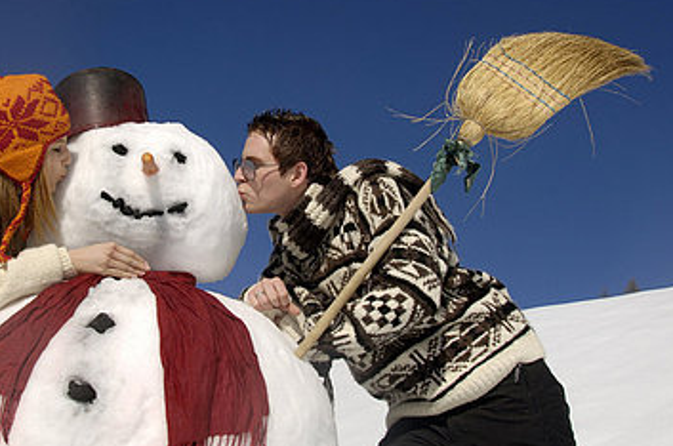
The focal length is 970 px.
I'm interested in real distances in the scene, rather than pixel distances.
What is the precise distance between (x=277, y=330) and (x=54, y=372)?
611mm

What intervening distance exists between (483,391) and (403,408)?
25 centimetres

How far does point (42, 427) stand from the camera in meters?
2.05

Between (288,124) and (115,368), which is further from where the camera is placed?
(288,124)

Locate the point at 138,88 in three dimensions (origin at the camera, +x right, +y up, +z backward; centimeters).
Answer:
(-53, 36, -256)

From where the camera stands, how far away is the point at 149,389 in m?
2.11

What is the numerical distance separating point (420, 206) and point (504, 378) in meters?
0.54

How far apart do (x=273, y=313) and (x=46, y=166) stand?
0.77m

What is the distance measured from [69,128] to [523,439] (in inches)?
59.1

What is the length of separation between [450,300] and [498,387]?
0.28 metres

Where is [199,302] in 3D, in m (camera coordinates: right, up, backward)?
(-0.33, -0.19, -2.31)

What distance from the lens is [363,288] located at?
2.66m

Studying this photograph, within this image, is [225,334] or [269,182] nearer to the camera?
[225,334]

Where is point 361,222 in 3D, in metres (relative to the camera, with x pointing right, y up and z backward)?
(0.07, 0.00, -2.68)

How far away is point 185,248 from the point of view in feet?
7.90

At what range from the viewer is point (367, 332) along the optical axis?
2510mm

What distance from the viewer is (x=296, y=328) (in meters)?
2.72

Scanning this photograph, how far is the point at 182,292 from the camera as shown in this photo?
2.32 m

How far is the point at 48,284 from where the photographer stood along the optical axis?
2.26m

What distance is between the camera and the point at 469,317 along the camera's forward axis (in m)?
2.78

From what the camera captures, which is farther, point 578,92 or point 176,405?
point 578,92
